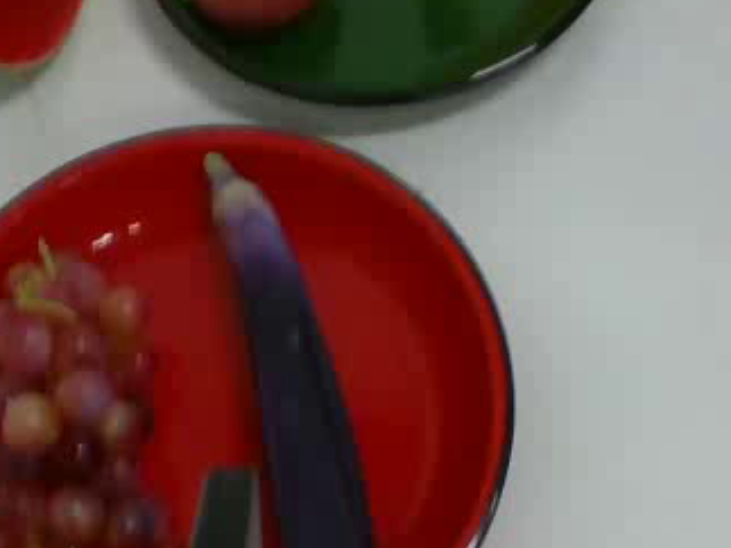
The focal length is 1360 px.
viewer distance to the spot at (x=311, y=50) (inches)	24.4
distance camera to the spot at (x=707, y=458) (inches)	21.0
point-to-point distance the spot at (x=295, y=12)–the spot at (x=329, y=510) (inches)	9.1
the spot at (x=218, y=75) depth beyond the spot at (x=329, y=510) (inches)	5.2
camera-to-spot at (x=544, y=272) distance (inches)	22.5
depth of the spot at (x=261, y=1) (inches)	23.3
depth to the spot at (x=295, y=12) (inches)	23.9
